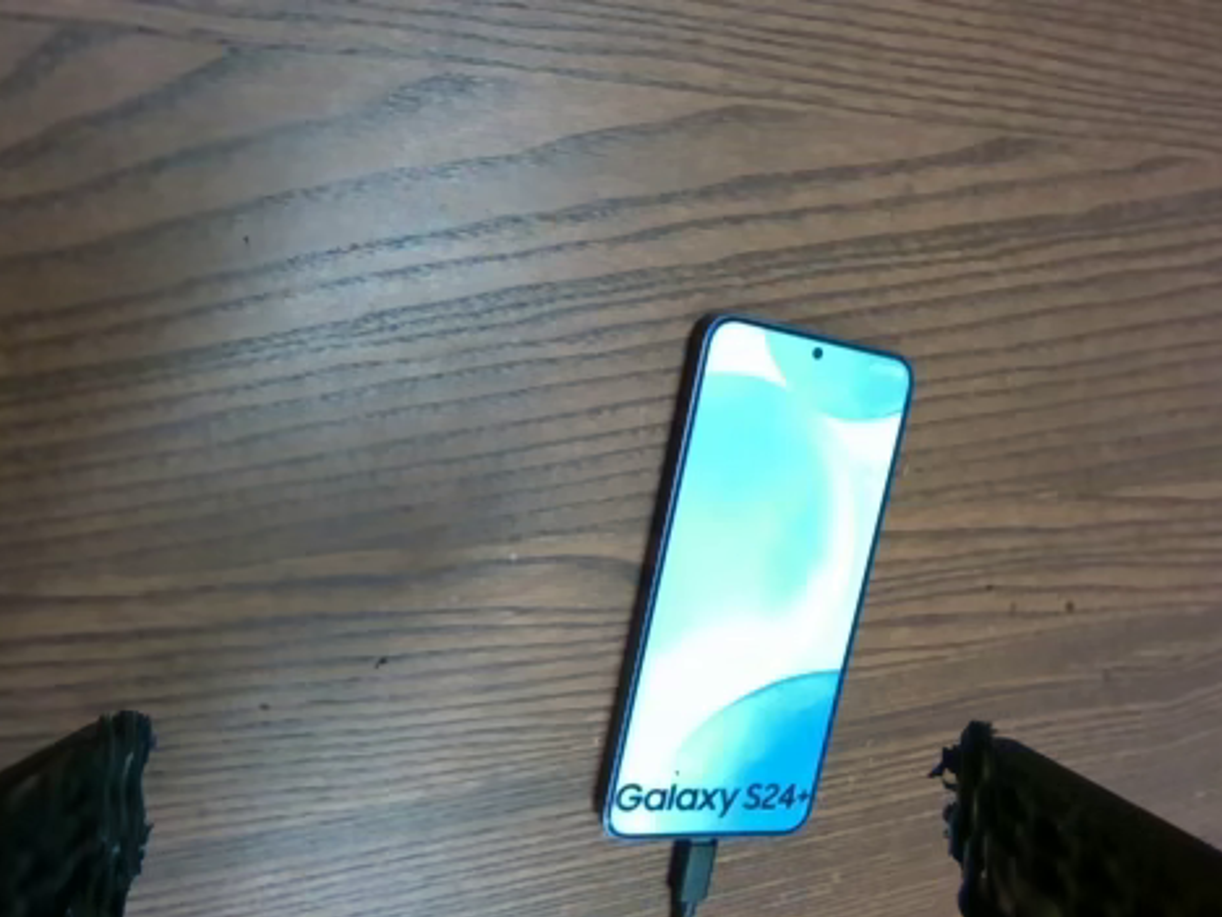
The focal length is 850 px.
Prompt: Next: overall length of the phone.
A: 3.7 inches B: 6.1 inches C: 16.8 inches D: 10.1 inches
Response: B: 6.1 inches

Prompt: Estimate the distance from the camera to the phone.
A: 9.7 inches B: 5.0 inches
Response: A: 9.7 inches

